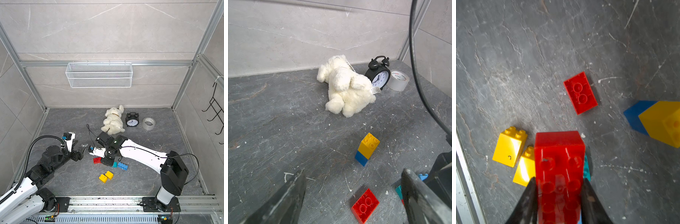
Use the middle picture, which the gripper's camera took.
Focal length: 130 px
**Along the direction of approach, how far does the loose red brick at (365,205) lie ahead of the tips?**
0.08 m

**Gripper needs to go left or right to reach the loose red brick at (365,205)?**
Right

